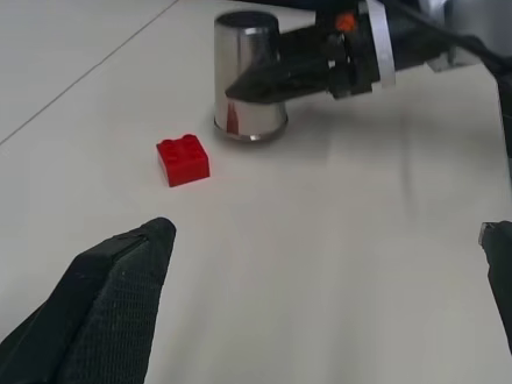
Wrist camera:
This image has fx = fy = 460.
lens-to-block at column 184, row 160 distance (centimeters): 34
grip width for the block at column 184, row 160 (centimeters): 3
